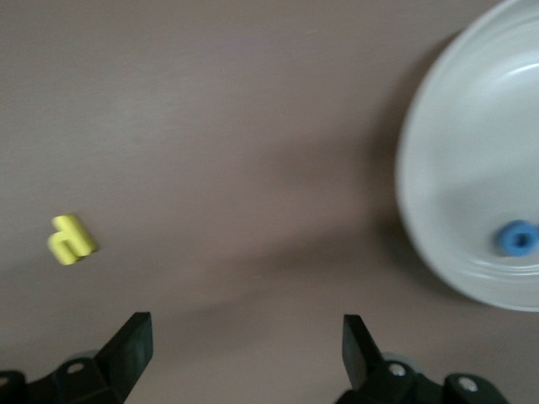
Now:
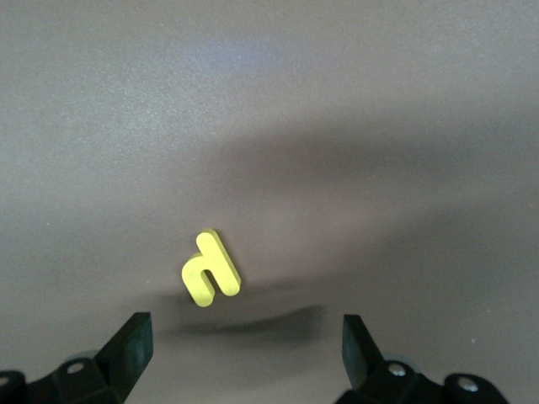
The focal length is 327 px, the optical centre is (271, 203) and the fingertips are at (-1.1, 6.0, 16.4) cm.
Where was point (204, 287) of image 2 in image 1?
[64, 252]
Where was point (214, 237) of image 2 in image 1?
[70, 218]
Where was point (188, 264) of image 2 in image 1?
[51, 237]
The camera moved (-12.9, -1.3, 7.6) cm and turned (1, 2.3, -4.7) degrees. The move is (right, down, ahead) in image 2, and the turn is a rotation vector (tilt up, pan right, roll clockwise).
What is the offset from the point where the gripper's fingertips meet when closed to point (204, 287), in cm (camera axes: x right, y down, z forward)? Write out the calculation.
Match in image 1: (64, 252)
Lens distortion: small
With the camera's turn undone = (64, 252) rotated by (-1, -2.3, 4.7) degrees = (41, 241)
Shift in x = 41 − 204 = -163 px
Pixels from centre = 41 − 271 = -230 px
Depth = (focal length × move right − pixels from centre × move ahead) ÷ shift = (327 × (-12.9) − (-230) × 7.6) ÷ (-163) = (-4218.3 − (-1748)) ÷ (-163) = -2470.3 ÷ (-163) = 15.2 cm
Right of the camera = (x − centre x) × depth ÷ focal length = (204 − 271) × 15.2 ÷ 327 = -3.1 cm
Down from the camera = (y − centre y) × depth ÷ focal length = (287 − 203) × 15.2 ÷ 327 = 3.9 cm
Offset = (right, down, depth) − fingertips = (-3.1, 3.9, 15.2) − (-1.1, 6.0, 16.4) = (-2.0, -2.1, -1.2) cm
Between the fingers? no
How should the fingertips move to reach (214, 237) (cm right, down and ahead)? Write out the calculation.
Match in image 1: (70, 218)
Lens distortion: small
With the camera's turn undone = (70, 218) rotated by (-1, -2.3, 4.7) degrees = (51, 207)
Shift in x = 51 − 214 = -163 px
Pixels from centre = 51 − 271 = -220 px
Depth = (focal length × move right − pixels from centre × move ahead) ÷ shift = (327 × (-12.9) − (-220) × 7.6) ÷ (-163) = (-4218.3 − (-1672)) ÷ (-163) = -2546.3 ÷ (-163) = 15.6 cm
Right of the camera = (x − centre x) × depth ÷ focal length = (214 − 271) × 15.6 ÷ 327 = -2.7 cm
Down from the camera = (y − centre y) × depth ÷ focal length = (237 − 203) × 15.6 ÷ 327 = 1.6 cm
Offset = (right, down, depth) − fingertips = (-2.7, 1.6, 15.6) − (-1.1, 6.0, 16.4) = (-1.6, -4.4, -0.8) cm
Between the fingers? no
